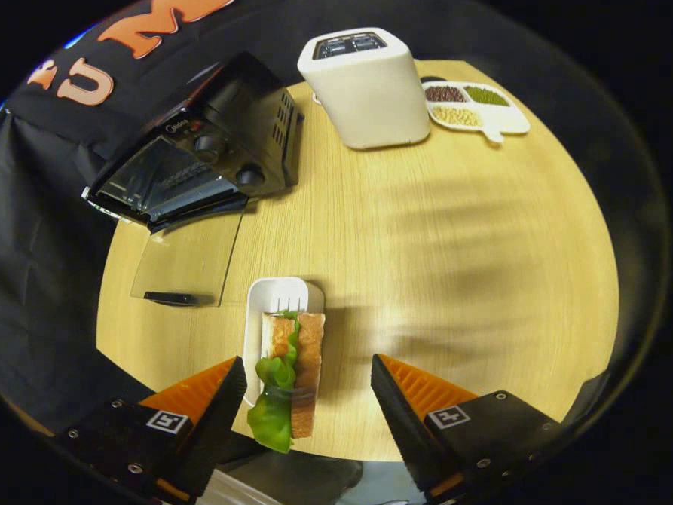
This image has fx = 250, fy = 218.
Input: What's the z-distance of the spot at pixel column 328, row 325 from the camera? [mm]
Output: 254mm
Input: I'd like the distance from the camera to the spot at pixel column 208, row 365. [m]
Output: 0.28m
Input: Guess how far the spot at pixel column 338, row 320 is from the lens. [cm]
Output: 25cm
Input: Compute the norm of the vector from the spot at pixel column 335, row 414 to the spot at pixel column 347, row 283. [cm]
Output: 17cm
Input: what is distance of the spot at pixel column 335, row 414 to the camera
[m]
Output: 0.22m
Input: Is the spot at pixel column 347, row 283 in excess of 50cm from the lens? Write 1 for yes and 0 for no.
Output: 0
